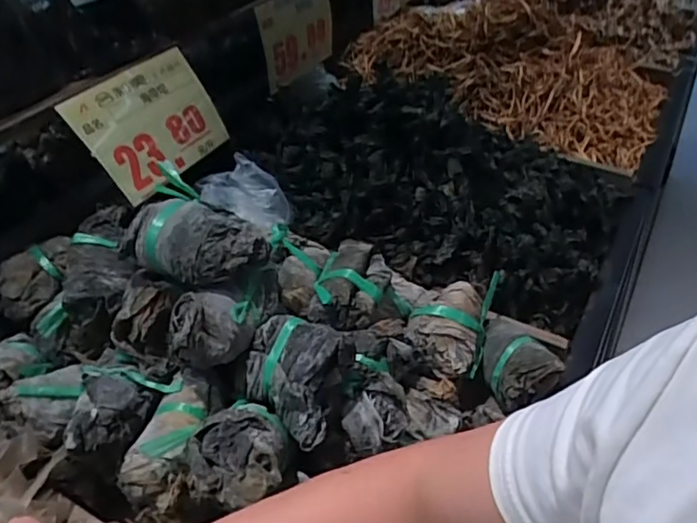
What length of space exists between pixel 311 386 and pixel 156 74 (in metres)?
0.451

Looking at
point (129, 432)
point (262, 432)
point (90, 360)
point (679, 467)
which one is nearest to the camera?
point (679, 467)

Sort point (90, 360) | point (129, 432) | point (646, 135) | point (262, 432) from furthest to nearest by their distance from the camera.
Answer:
point (646, 135), point (90, 360), point (129, 432), point (262, 432)

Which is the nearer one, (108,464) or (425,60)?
(108,464)

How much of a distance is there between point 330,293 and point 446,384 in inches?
6.01

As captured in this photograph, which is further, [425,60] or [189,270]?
[425,60]

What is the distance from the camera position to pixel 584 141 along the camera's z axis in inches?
35.31

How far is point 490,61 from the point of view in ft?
3.107

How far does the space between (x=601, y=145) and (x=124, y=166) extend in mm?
697

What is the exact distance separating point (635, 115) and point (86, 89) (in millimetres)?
825

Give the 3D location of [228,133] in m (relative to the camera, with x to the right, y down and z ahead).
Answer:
(-0.171, -0.182, 0.815)

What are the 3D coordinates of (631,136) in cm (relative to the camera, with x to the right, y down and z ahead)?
(45.1, -20.0, 91.7)

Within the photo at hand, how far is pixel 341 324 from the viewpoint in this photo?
570mm

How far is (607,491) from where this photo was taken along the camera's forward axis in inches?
9.02

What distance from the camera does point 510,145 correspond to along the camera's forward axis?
88.3 cm

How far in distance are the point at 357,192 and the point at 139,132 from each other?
278mm

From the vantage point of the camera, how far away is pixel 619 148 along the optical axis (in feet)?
2.955

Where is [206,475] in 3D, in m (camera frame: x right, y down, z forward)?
(-0.111, 0.167, 0.449)

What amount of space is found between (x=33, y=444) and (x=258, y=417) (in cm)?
22.3

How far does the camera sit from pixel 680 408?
21.1cm

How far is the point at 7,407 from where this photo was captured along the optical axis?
21.43 inches

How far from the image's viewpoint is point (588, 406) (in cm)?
25.5

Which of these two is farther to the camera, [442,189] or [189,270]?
[442,189]
